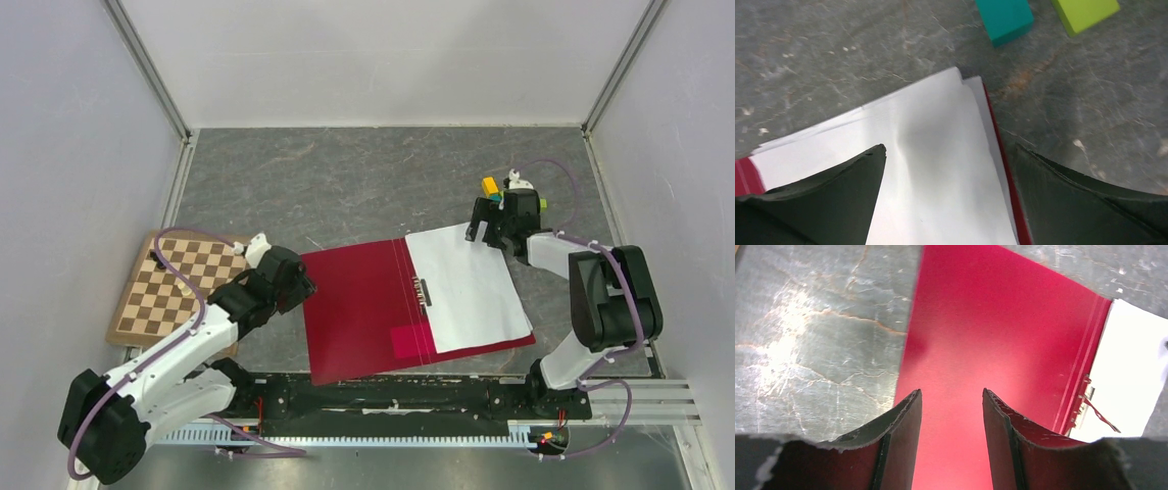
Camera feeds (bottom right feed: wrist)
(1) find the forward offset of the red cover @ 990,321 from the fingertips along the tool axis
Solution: About 10 cm, forward only.
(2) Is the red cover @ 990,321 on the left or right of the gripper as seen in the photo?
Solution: I'd say right.
